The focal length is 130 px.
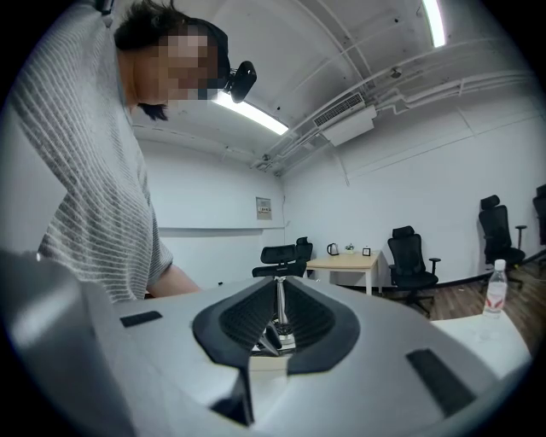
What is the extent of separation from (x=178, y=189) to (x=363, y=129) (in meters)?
3.463

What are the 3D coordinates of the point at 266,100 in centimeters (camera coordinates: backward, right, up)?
(-173.5, -14.2, 195.4)

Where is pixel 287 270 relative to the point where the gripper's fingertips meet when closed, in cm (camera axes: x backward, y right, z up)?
(-98.7, 12.3, -43.8)

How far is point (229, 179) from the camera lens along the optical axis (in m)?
2.695

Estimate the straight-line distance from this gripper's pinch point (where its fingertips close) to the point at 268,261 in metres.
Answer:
1.101

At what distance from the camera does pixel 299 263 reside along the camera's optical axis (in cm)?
117.8

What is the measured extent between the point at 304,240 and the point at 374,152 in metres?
2.272

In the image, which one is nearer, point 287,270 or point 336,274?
point 287,270

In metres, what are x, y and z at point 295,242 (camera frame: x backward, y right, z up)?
(-3.208, 0.525, -0.683)

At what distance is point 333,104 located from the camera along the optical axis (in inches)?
61.81

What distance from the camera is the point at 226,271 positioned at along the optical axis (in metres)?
2.356

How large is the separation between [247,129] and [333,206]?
2319mm

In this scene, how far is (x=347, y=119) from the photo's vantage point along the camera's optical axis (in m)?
1.603

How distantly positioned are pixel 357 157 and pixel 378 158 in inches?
15.50

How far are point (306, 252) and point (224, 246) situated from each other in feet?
5.583

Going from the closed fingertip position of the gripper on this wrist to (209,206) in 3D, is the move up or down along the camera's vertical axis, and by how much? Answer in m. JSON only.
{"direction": "up", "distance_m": 0.244}

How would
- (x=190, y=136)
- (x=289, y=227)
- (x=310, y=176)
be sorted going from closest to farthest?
(x=190, y=136) → (x=310, y=176) → (x=289, y=227)

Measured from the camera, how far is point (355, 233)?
216.1 cm

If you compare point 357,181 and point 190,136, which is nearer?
point 190,136

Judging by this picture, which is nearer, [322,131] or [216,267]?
[322,131]

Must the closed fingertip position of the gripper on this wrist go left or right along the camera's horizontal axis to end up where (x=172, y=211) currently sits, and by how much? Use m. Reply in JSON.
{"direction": "left", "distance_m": 1.748}

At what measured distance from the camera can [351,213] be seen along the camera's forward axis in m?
2.227

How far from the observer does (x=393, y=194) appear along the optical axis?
5.524 feet

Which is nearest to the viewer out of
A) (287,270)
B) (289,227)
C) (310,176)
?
(287,270)

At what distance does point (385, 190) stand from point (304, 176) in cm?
181.3

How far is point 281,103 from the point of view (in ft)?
6.023

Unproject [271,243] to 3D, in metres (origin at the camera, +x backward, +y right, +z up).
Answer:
(-3.191, -0.082, -0.697)
